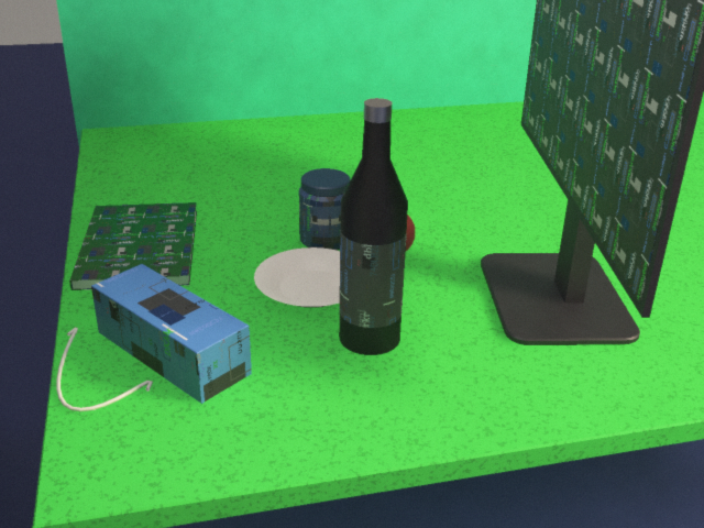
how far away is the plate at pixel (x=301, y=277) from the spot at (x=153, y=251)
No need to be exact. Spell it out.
Twenty-two centimetres.
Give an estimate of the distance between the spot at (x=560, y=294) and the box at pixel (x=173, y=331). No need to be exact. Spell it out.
Fifty-one centimetres.
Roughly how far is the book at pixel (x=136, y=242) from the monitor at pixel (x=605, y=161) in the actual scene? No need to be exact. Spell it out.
Sixty-six centimetres.
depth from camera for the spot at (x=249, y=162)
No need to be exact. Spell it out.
One hundred forty-nine centimetres.
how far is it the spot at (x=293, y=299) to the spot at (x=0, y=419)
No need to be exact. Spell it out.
One hundred twenty-five centimetres.
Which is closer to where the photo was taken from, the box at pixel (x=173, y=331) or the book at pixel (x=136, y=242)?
The box.
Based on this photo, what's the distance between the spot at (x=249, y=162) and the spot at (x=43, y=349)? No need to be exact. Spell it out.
One hundred ten centimetres.
